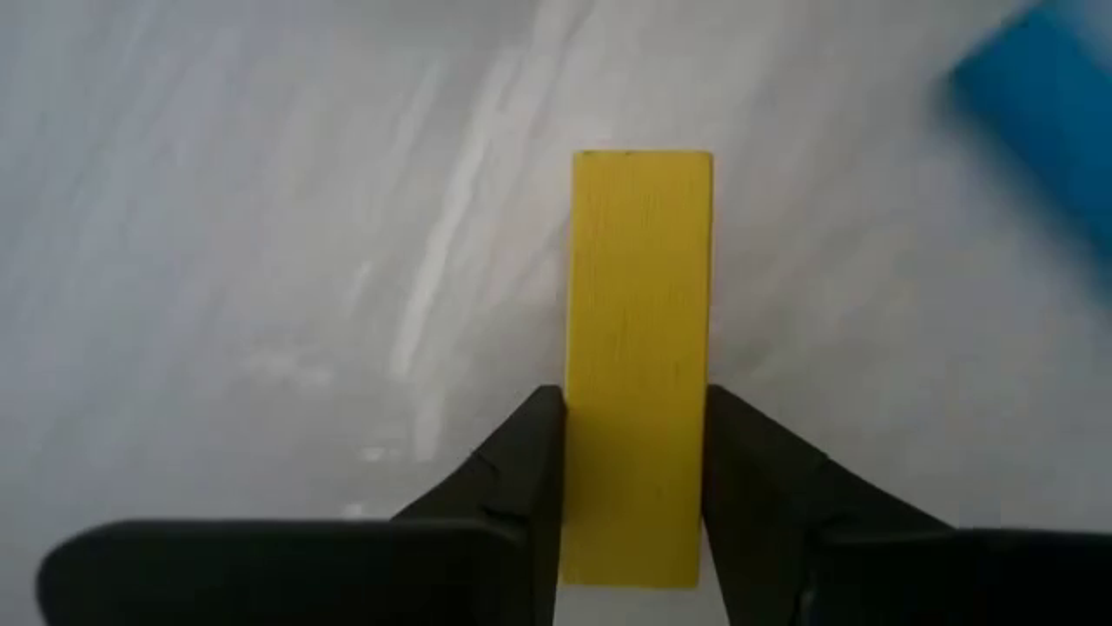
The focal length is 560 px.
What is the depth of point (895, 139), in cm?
12.9
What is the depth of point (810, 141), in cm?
12.8
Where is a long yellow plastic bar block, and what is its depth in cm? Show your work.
Position in the image: (638, 293)
Edges: (628, 584), (644, 151)
Size in pixels = √((644 − 628)² + (584 − 151)²) = 433 px
Actual size ≈ 6.9 cm
Distance from the camera = focal length × actual size ÷ size in pixels = 560 × 6.9 ÷ 433 = 8.9 cm
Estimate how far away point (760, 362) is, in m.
0.12
